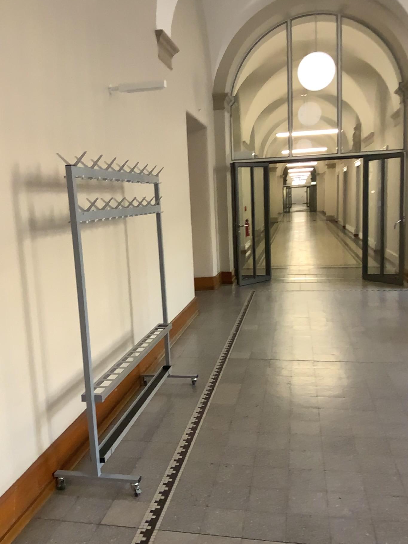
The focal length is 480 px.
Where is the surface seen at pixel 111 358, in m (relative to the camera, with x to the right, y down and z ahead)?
(-0.70, 0.65, 3.60)

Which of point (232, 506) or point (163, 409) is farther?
point (163, 409)

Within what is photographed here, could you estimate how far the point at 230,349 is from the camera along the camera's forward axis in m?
4.78

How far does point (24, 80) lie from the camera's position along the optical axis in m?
2.45

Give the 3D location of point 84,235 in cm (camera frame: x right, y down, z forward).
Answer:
(-83, -26, 330)

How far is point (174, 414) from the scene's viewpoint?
3.48 m

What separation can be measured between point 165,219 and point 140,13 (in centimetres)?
196

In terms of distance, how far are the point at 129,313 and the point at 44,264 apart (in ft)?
4.52

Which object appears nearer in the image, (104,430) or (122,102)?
(104,430)

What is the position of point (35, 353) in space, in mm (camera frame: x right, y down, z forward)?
(-903, 438, 2558)

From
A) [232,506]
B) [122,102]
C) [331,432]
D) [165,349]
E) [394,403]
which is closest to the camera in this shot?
[232,506]

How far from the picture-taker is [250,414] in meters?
3.43

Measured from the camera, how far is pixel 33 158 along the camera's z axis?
100 inches

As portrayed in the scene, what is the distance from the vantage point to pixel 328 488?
2535 mm

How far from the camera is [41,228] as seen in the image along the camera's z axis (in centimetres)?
266

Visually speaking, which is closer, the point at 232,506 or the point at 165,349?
the point at 232,506

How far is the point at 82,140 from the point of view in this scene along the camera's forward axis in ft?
10.3

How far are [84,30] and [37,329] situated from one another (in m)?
2.04

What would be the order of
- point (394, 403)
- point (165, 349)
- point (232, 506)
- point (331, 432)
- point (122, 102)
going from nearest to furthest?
1. point (232, 506)
2. point (331, 432)
3. point (394, 403)
4. point (122, 102)
5. point (165, 349)

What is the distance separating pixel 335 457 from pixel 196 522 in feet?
3.13

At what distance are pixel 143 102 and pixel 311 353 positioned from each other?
286 cm

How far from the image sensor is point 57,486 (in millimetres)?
2637

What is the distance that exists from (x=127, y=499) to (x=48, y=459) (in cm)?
50
